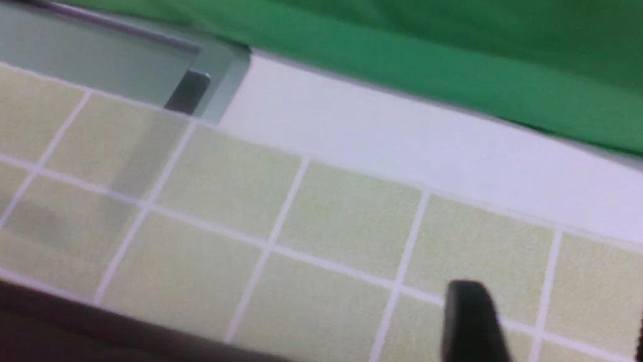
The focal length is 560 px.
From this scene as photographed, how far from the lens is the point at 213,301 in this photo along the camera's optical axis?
0.19 m

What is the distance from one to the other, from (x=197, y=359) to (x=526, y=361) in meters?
0.10

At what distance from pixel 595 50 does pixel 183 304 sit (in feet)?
0.54

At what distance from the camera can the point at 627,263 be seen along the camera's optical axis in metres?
0.19

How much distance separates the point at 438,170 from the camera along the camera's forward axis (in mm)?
208

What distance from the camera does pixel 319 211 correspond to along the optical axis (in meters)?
0.20

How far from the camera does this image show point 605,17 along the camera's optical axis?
0.17 meters

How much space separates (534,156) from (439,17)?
0.208ft

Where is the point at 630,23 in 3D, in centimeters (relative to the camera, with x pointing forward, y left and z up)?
(17.2, -9.8, 5.0)

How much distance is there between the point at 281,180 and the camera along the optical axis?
209 mm

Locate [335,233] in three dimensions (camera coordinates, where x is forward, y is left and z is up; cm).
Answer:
(20.0, -0.5, -1.9)

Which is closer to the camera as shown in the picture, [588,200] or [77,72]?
[588,200]

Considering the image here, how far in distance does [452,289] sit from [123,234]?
5.48 inches

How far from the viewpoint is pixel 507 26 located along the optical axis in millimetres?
193

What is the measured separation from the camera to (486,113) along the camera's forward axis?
8.45 inches

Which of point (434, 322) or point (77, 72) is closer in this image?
point (434, 322)

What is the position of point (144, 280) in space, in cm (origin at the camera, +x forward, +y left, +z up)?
(19.7, 6.0, -3.4)

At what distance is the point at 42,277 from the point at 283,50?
0.12 m

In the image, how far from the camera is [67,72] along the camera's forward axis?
0.24 m

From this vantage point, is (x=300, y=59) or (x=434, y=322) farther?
(x=300, y=59)

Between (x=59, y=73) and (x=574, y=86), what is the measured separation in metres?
0.20
